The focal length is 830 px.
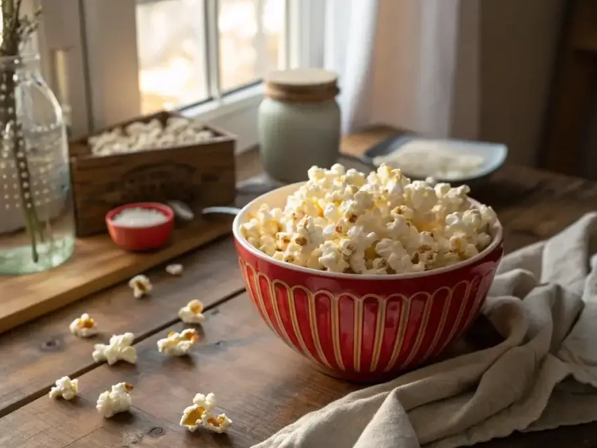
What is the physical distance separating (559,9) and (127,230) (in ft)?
5.19

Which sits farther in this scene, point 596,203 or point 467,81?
point 467,81

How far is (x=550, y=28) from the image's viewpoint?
2.22 metres

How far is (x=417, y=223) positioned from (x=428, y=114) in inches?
34.8

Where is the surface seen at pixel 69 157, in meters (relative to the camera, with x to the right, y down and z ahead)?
(-0.32, -0.09, 1.14)

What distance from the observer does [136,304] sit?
3.28 feet

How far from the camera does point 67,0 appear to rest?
4.00 ft

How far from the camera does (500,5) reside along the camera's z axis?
2.03 m

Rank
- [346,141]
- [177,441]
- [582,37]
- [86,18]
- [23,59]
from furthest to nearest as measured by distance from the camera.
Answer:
[582,37], [346,141], [86,18], [23,59], [177,441]

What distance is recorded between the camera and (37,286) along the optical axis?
100 centimetres

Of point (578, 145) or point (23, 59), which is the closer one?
point (23, 59)

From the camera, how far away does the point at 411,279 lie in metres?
0.74

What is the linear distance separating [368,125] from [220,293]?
78cm

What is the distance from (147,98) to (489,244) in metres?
0.84

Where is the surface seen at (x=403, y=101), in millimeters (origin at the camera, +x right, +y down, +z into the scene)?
(210, -244, 1650)

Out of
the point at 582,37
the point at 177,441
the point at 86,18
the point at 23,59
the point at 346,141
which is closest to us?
the point at 177,441

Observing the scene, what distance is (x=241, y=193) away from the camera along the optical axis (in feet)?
4.31

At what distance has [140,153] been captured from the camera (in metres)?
1.14

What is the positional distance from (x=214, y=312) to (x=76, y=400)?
220mm

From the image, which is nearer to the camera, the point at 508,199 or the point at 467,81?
the point at 508,199

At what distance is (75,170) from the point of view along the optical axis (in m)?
1.10

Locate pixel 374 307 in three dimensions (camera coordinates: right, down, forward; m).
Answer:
(0.07, 0.08, 0.75)

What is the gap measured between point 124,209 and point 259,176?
0.32 metres
